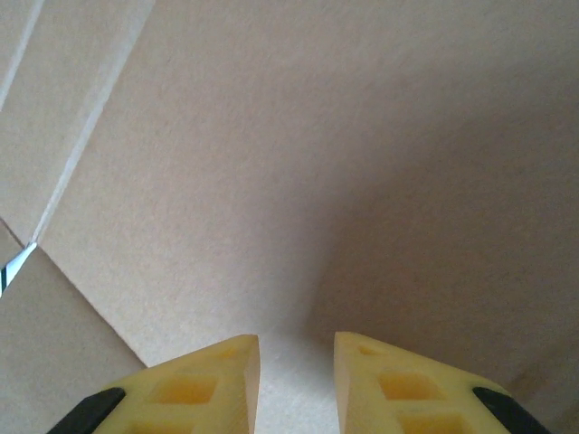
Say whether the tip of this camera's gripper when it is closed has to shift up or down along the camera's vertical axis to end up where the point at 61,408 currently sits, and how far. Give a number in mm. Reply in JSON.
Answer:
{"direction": "down", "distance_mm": 46}

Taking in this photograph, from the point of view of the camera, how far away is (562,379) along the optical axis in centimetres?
8.6

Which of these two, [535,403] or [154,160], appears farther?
[154,160]

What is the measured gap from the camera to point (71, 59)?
139 millimetres

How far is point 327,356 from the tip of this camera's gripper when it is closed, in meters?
0.018

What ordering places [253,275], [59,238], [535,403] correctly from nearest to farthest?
1. [535,403]
2. [253,275]
3. [59,238]

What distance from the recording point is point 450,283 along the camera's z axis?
3.70 inches

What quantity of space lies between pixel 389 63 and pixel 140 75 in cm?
8.7

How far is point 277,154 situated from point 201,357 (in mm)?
62

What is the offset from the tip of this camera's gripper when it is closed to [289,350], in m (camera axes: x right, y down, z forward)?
(-0.002, 0.006, 0.019)

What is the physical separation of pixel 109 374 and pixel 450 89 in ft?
0.511

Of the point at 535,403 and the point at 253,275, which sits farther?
the point at 253,275

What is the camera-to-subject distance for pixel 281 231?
11.1cm

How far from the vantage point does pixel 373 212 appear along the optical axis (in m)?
0.101

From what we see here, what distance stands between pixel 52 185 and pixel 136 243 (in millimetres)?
50

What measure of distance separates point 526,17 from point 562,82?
0.018 meters

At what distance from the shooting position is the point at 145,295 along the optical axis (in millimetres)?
132

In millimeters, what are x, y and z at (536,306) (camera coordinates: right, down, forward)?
(61, 21, 87)

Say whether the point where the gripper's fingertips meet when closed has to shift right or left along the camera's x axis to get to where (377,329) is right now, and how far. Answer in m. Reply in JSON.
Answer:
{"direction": "right", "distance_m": 0.023}

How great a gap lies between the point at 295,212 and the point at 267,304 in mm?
31

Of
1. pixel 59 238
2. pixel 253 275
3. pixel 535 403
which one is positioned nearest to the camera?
pixel 535 403

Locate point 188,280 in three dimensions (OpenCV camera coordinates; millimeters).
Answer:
(-35, 21, 125)

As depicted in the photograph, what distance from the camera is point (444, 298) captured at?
0.311 feet

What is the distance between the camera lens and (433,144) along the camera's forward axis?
0.094 meters

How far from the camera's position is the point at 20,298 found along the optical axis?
158 mm

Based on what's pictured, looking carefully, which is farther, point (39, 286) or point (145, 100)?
point (39, 286)

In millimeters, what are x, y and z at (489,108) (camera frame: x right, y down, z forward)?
(50, -28, 88)
